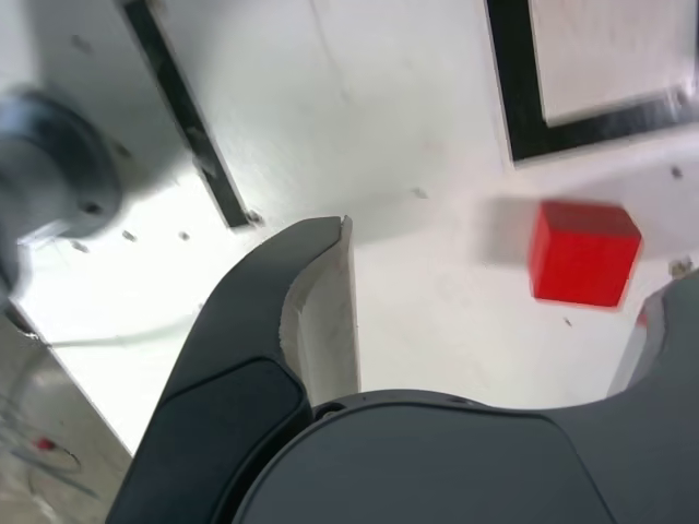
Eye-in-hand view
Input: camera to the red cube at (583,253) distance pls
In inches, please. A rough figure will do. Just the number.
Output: 8
